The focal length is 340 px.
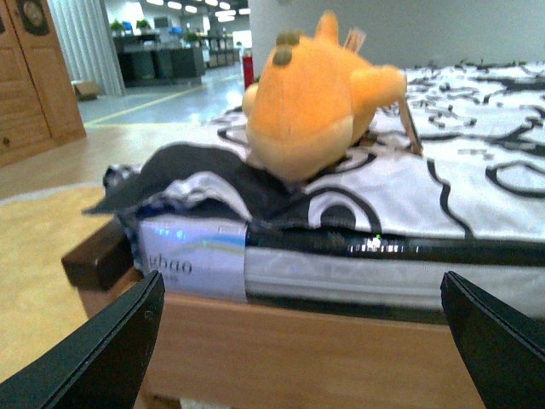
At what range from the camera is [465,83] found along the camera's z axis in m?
0.90

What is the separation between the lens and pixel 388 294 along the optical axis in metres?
0.30

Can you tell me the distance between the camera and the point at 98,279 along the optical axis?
0.35 meters

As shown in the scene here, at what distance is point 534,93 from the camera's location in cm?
70.3

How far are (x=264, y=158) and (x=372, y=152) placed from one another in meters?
0.13

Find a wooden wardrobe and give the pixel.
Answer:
(30,85)

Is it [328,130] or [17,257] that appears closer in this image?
[328,130]

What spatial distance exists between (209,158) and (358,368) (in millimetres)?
265

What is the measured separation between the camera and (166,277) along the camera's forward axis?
34.8 centimetres

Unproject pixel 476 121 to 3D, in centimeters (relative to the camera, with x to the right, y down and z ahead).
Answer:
(30.5, -13.0, 50.2)

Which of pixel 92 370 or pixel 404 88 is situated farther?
pixel 404 88

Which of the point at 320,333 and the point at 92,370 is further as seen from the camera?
the point at 320,333

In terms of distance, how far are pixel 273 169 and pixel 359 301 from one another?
0.477 feet

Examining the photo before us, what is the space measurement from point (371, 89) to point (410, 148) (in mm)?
89

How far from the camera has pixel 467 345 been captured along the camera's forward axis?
0.09 m

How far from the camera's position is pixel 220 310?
344mm

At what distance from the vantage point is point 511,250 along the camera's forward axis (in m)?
0.27

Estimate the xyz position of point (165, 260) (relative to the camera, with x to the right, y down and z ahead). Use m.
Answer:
(-0.108, 0.052, 0.341)
